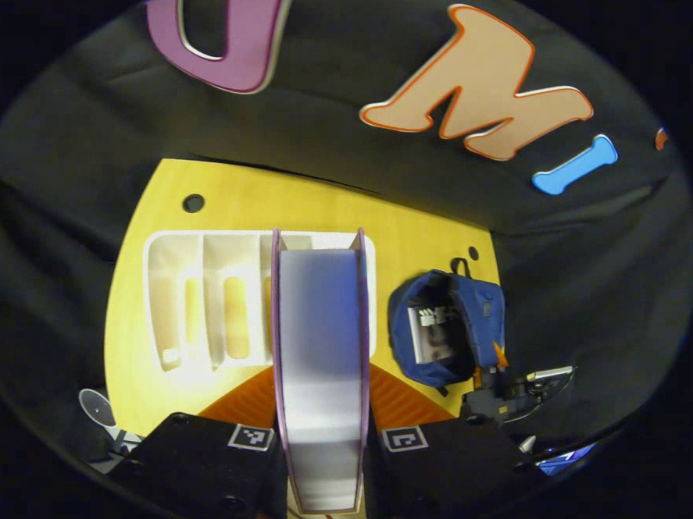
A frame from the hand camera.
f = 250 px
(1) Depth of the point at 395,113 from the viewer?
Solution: 310mm.
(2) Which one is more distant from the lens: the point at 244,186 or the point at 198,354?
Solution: The point at 244,186.
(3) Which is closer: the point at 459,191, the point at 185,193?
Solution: The point at 185,193.
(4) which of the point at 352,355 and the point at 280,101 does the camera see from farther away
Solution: The point at 280,101.
